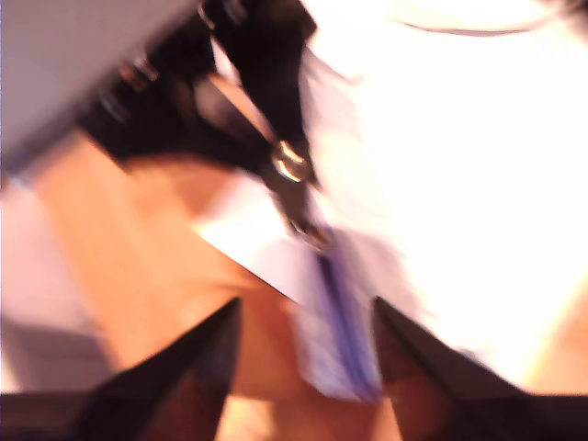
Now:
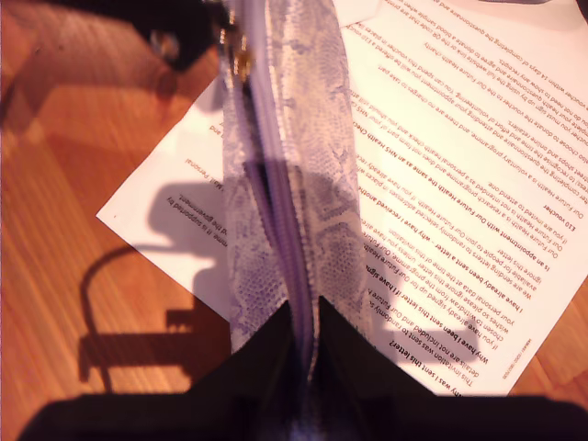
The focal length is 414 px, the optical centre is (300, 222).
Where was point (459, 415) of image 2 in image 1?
on the gripper
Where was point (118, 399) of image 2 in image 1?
on the gripper
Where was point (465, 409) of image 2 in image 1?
on the gripper
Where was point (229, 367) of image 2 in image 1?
on the gripper
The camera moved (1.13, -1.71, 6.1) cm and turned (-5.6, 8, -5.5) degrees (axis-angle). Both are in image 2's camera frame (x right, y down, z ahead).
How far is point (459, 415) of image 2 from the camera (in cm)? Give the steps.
In image 1: it moves with the camera, so can't triangulate
Depth by eye ≈ 5.3 cm
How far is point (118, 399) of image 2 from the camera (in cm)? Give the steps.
In image 1: it moves with the camera, so can't triangulate
Depth by eye ≈ 5.6 cm
